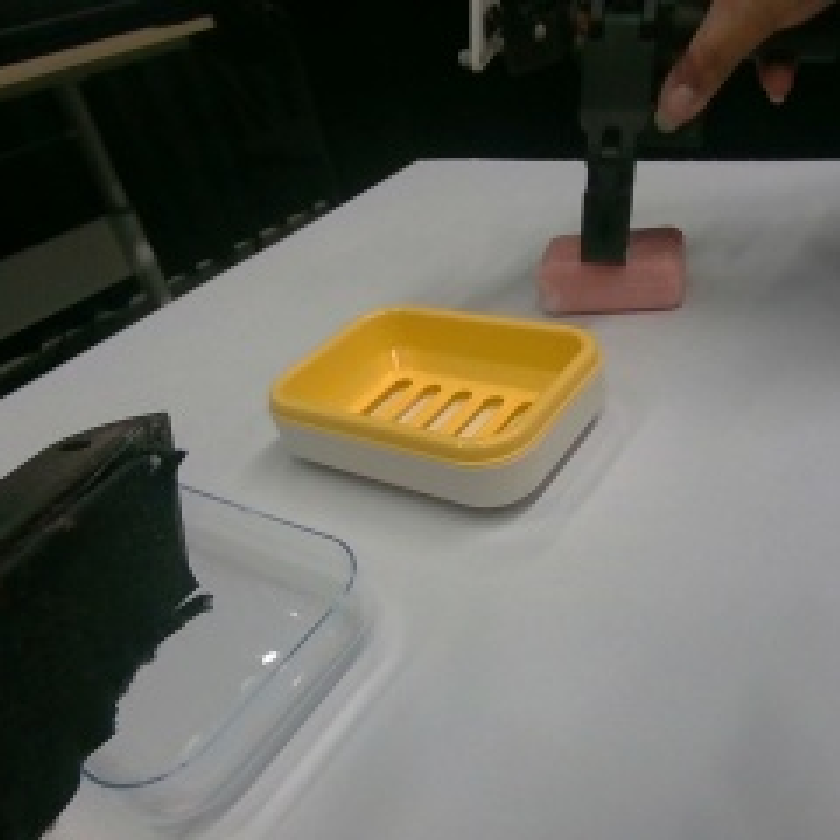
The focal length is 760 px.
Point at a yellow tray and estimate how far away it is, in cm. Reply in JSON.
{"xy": [439, 400], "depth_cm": 34.9}
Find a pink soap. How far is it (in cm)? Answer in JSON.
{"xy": [582, 288], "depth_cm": 40.2}
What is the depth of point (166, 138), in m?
2.039
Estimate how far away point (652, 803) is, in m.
0.193
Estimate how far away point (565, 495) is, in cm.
29.7
